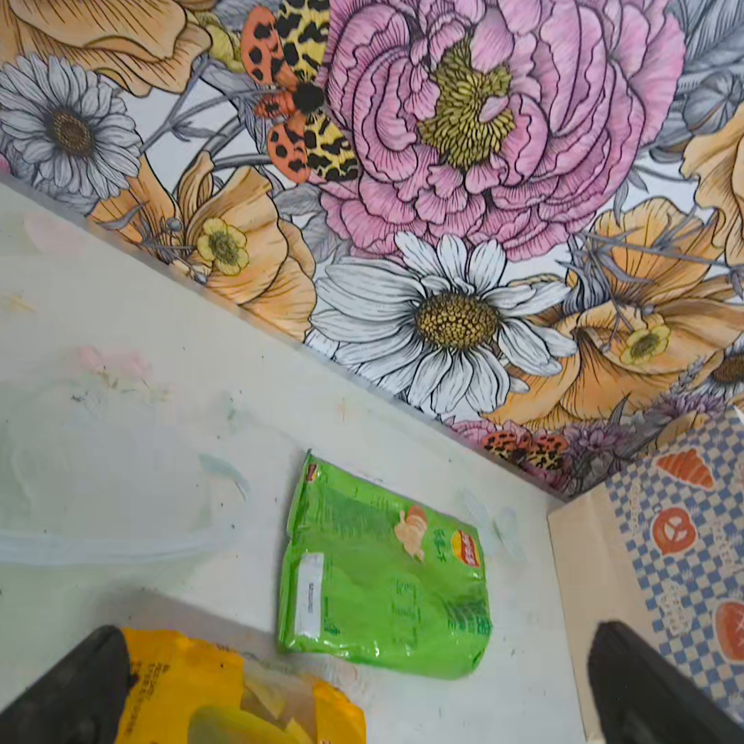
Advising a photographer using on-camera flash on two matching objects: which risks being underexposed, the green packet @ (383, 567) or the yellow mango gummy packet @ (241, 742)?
the green packet
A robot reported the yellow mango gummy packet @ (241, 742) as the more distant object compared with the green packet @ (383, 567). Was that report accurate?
no
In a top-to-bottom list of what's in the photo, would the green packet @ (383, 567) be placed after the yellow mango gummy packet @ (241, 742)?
no
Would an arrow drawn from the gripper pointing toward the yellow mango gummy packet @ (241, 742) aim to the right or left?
left
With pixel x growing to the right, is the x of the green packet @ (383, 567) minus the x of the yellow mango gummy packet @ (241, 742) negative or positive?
positive
